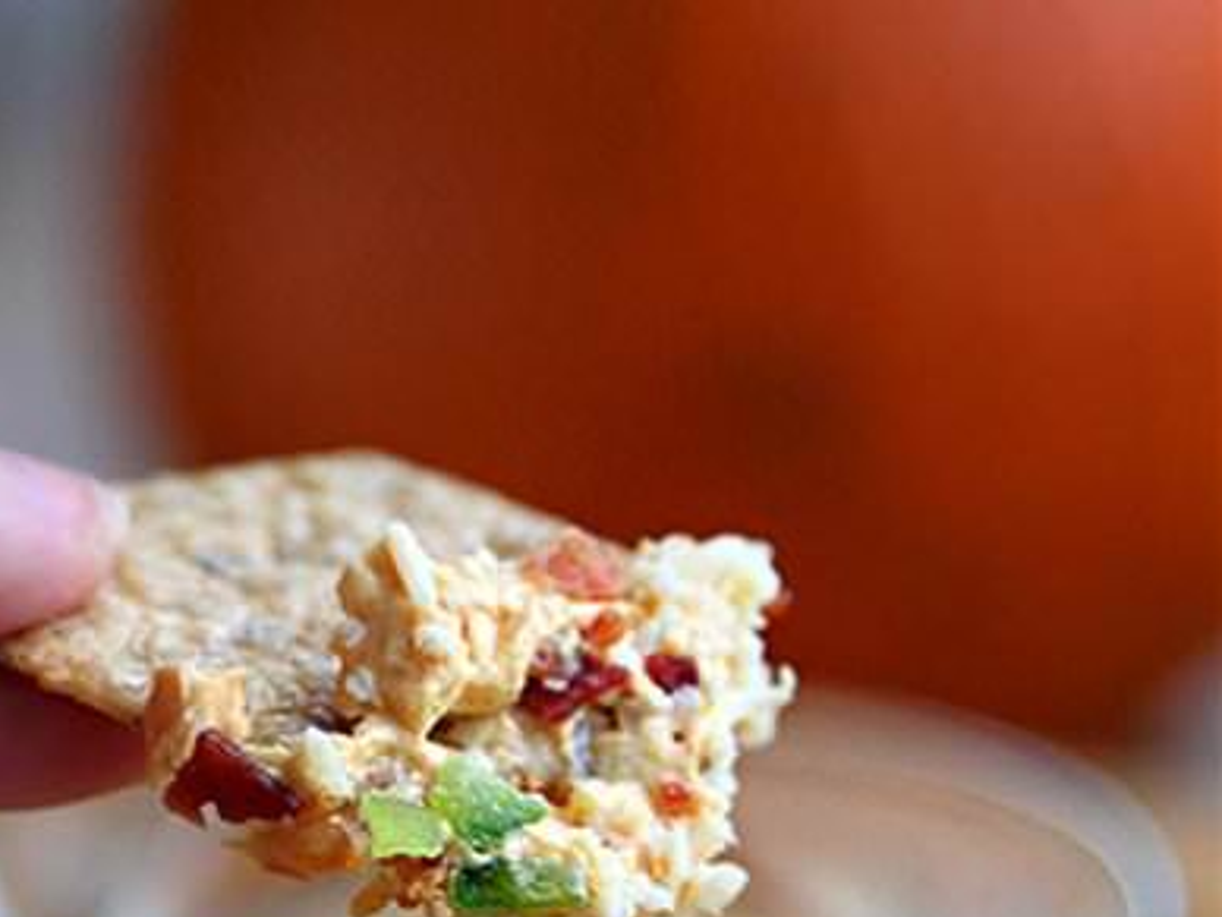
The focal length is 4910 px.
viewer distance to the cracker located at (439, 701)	29.5 centimeters
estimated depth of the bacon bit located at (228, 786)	29.3 centimeters
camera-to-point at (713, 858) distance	30.8 centimeters
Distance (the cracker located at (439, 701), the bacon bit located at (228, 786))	1.4 centimeters
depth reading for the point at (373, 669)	29.8 centimeters
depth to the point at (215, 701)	29.5 centimeters
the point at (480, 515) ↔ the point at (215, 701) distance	4.0 centimeters
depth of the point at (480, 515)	32.9 centimeters
